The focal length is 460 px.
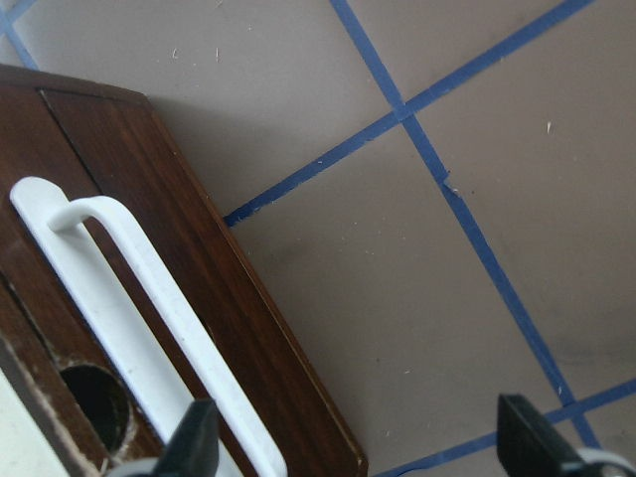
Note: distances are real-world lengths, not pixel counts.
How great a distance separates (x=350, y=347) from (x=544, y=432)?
0.247 metres

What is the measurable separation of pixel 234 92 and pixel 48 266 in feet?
0.643

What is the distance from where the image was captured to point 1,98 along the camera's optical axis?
0.226 metres

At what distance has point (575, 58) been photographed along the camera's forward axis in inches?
11.39

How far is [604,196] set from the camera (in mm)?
300

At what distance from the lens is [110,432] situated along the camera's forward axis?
7.60 inches

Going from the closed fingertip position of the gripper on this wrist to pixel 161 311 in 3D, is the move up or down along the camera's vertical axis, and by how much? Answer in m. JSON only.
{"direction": "up", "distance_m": 0.027}

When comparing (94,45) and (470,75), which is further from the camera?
(94,45)

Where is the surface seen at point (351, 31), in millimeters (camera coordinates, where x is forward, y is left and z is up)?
(318, -19, 142)

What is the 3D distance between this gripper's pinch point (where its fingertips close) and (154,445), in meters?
0.101

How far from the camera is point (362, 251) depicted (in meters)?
0.345

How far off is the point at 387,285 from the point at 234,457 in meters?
0.161

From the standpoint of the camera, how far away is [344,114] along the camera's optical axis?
1.082 ft

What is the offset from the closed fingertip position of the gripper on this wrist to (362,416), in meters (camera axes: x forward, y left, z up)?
(0.209, -0.020, -0.086)

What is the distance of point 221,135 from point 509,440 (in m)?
0.291

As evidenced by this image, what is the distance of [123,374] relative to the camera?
7.98 inches

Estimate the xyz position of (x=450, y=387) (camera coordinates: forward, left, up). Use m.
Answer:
(0.348, -0.096, -0.115)

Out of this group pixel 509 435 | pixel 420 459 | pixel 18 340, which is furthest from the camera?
pixel 420 459

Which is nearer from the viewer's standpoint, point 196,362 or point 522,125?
point 196,362

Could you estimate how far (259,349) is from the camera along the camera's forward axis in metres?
0.314

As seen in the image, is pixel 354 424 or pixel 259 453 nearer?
pixel 259 453

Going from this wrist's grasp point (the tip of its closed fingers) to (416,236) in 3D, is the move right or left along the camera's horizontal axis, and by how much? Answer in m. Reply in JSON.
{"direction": "right", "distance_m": 0.057}

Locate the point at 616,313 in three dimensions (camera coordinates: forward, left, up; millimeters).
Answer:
(311, -199, -53)

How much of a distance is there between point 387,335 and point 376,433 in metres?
0.085

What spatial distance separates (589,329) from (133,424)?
0.958ft

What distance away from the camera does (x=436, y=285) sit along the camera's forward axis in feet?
1.104

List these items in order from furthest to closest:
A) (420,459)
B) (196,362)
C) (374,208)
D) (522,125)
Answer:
(420,459) → (374,208) → (522,125) → (196,362)
